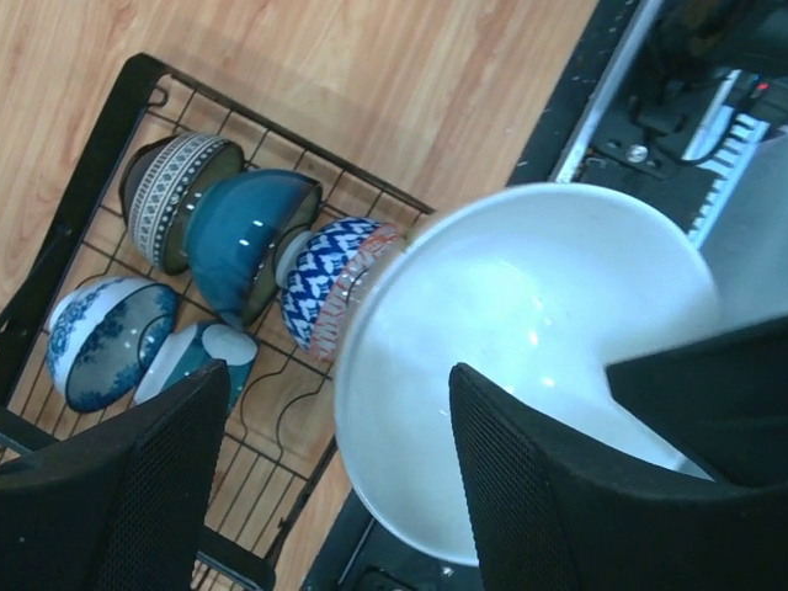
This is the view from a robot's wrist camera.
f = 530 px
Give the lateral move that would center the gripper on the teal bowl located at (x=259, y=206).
0.055 metres to the left.
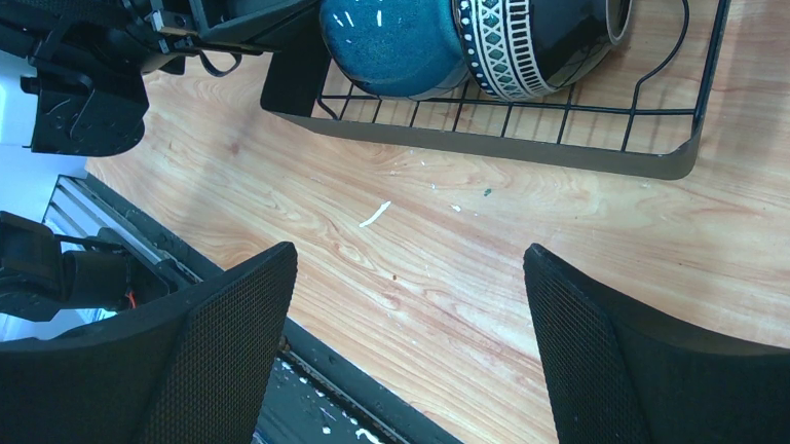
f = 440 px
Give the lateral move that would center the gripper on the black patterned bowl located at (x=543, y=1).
0.057 metres to the right.
